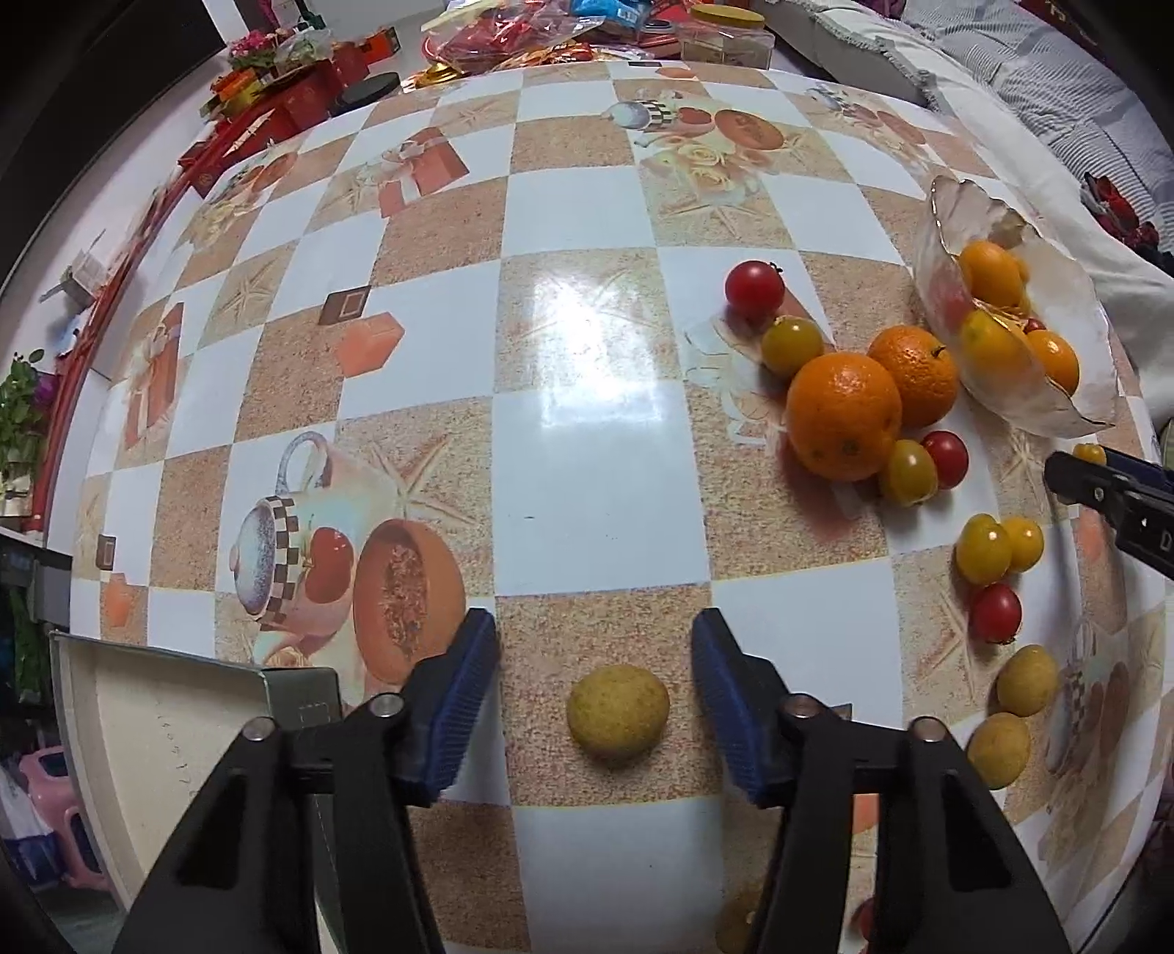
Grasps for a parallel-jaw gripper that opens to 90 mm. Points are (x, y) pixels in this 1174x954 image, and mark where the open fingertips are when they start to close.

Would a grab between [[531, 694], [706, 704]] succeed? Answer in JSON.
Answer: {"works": true}

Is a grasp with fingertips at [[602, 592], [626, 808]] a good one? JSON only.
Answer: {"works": true}

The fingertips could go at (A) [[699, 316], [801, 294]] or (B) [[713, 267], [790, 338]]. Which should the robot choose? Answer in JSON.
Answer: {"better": "A", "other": "blocked"}

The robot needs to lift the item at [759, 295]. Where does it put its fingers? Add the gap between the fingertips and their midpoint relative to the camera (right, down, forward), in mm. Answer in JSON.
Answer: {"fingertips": [[697, 300], [800, 302]], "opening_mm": 41, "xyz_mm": [59, -74, 147]}

